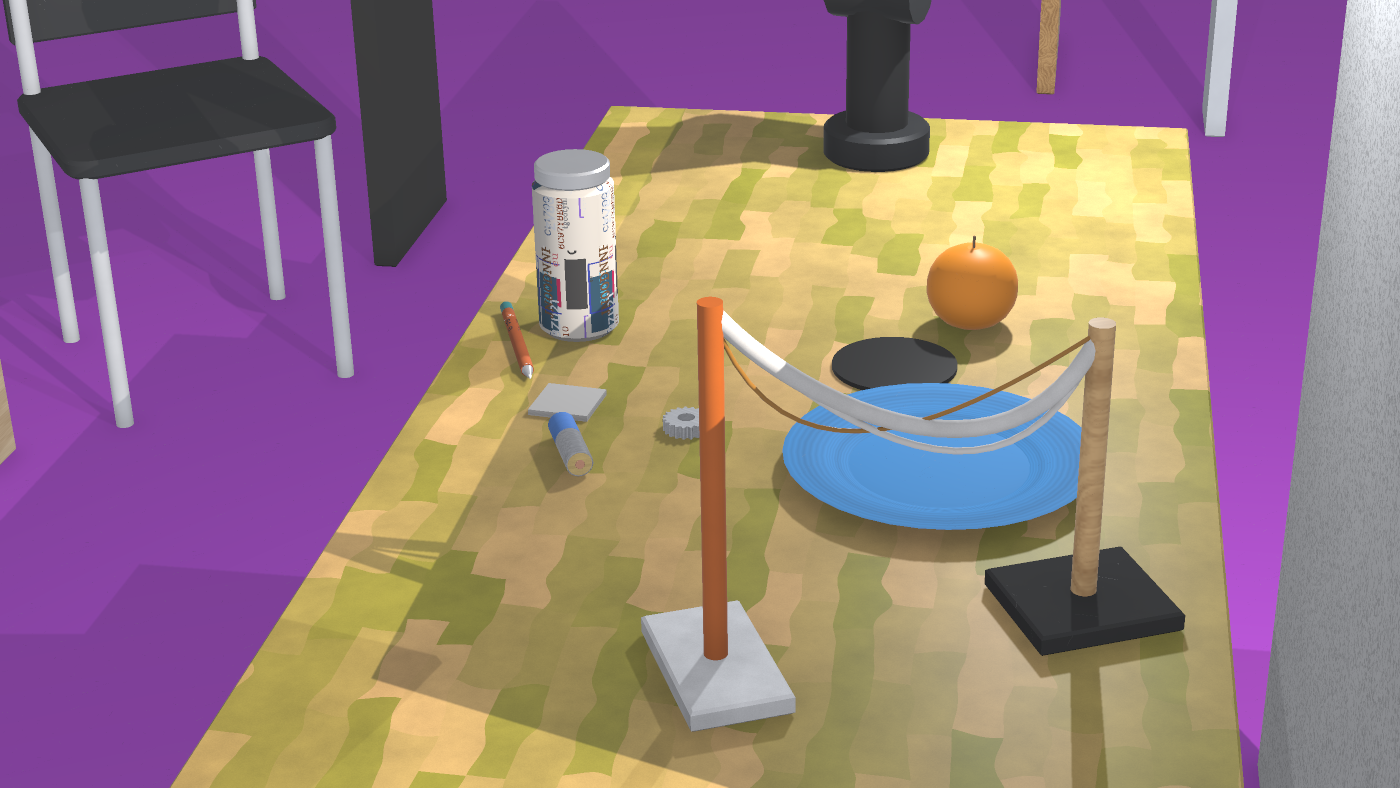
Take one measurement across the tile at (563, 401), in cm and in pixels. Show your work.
Real size: about 5.1 cm
Edge pixels: (536, 398), (598, 405)
Apparent size = sqrt((598 - 536)^2 + (405 - 398)^2) = 62 px
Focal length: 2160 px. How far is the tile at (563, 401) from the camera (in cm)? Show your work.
Distance = focal length * real size / apparent size = 2160 * 5.1 / 62 = 177.7 cm
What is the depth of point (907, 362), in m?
1.79
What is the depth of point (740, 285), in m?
1.95
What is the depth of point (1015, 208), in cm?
211.0
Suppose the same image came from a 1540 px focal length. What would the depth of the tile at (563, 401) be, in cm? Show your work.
Distance = focal length * real size / apparent size = 1540 * 5.1 / 62 = 126.7 cm
